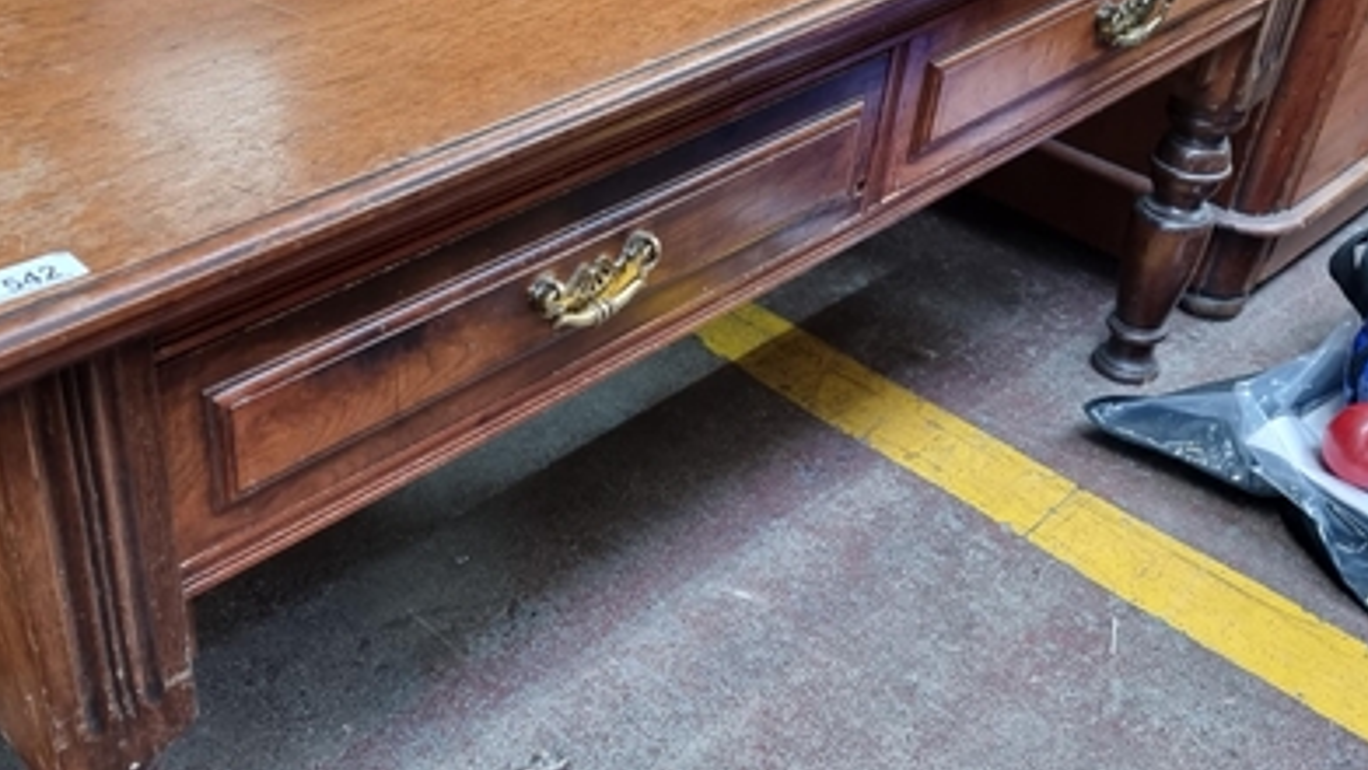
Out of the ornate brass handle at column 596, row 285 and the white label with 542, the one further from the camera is the ornate brass handle.
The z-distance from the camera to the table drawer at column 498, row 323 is 4.1 ft.
